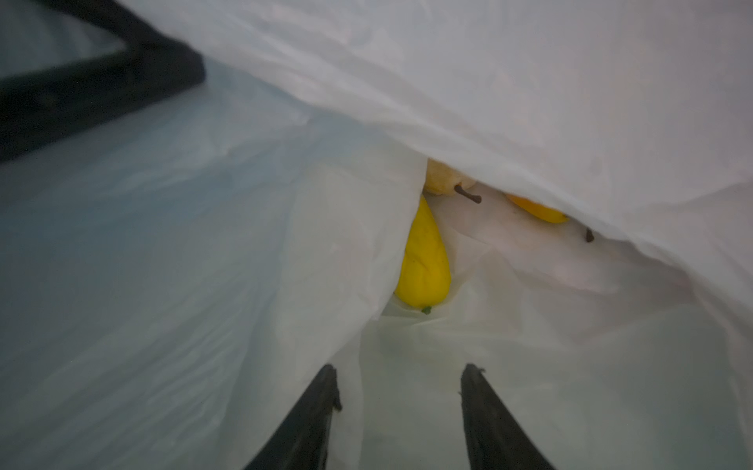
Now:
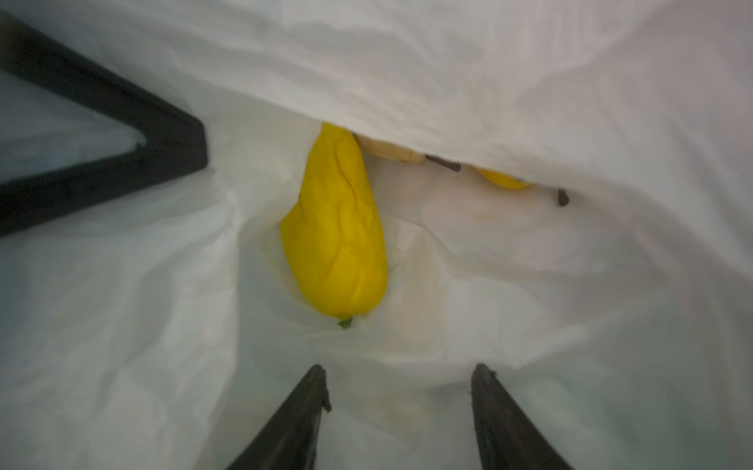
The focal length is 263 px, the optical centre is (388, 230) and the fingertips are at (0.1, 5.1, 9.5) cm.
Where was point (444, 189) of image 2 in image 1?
[501, 222]
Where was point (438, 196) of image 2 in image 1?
[497, 226]
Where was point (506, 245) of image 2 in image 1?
[550, 267]
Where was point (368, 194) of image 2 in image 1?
[432, 218]
